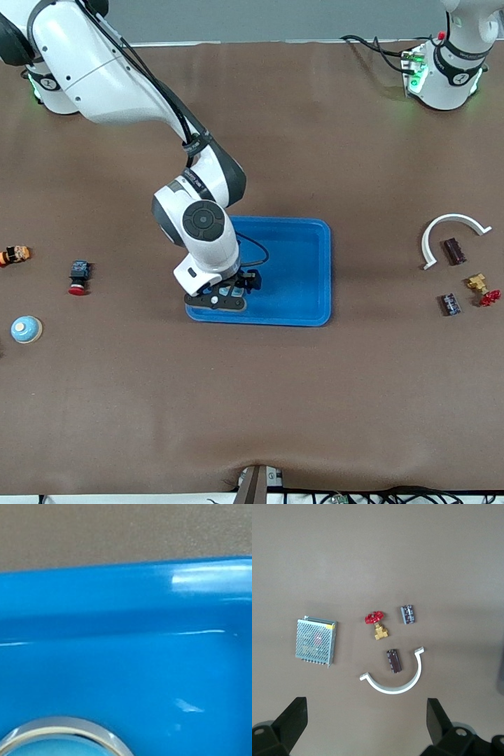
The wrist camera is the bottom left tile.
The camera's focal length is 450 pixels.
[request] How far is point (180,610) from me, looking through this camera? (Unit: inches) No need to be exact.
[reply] 6 inches
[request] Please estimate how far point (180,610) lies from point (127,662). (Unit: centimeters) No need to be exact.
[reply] 3 centimeters
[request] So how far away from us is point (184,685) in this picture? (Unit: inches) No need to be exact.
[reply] 7 inches
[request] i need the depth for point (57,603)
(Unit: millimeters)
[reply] 136 millimeters
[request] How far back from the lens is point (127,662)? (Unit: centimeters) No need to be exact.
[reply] 17 centimeters
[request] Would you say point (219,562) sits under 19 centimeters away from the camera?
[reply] Yep
